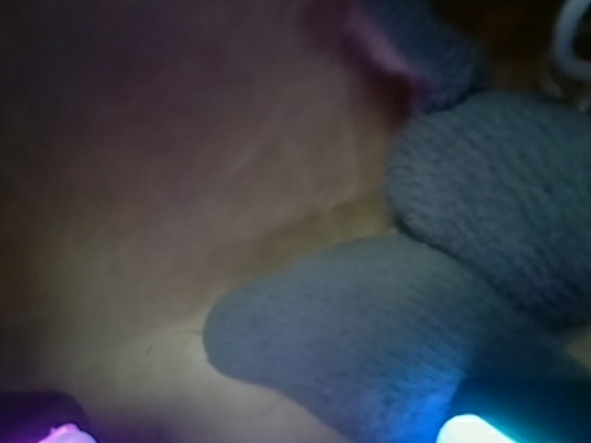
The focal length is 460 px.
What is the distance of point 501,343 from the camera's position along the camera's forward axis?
67 millimetres

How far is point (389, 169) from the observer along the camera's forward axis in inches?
3.09

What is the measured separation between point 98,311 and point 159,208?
2.4 cm

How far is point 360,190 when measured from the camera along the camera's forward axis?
0.268 feet

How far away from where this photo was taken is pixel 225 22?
0.208ft

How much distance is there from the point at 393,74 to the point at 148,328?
61 millimetres

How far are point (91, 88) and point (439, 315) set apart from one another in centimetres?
5.9

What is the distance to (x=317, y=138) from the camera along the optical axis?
0.077 meters

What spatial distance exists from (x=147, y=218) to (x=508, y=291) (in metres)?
0.058

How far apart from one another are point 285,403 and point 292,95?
0.171ft

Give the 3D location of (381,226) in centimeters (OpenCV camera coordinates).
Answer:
(1.5, 0.1, 8.3)

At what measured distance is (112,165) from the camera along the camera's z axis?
0.070 m

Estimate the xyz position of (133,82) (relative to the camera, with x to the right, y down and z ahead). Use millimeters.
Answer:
(-23, -19, 64)

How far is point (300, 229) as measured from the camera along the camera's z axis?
82 millimetres

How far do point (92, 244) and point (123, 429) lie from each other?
35mm

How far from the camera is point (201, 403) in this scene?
8.0 cm

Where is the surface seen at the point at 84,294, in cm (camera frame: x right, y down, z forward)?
(-3.8, 1.3, 8.0)

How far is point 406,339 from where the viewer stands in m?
0.068
